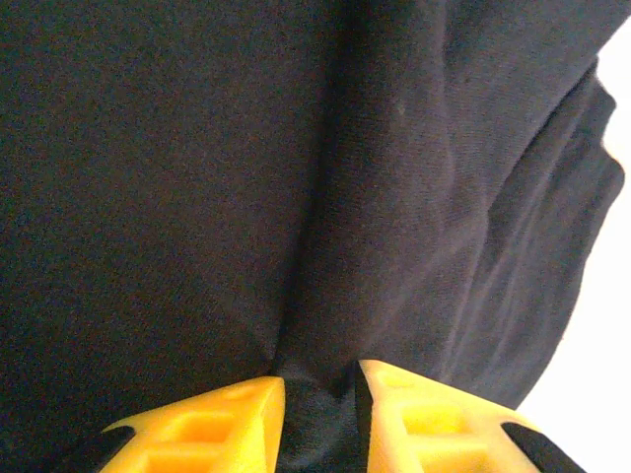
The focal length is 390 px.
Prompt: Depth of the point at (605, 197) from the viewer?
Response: 20.6 centimetres.

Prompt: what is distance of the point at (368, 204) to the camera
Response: 8.7 centimetres.

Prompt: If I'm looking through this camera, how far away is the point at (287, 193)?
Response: 8.4 centimetres.

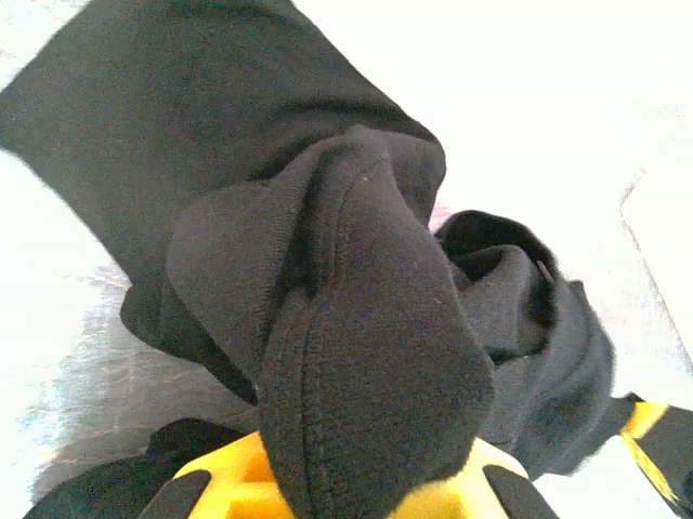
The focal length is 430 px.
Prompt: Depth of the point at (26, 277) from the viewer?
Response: 23.1 centimetres.

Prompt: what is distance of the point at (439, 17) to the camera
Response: 36.4 centimetres.

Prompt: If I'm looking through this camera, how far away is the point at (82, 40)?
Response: 24.5 centimetres.

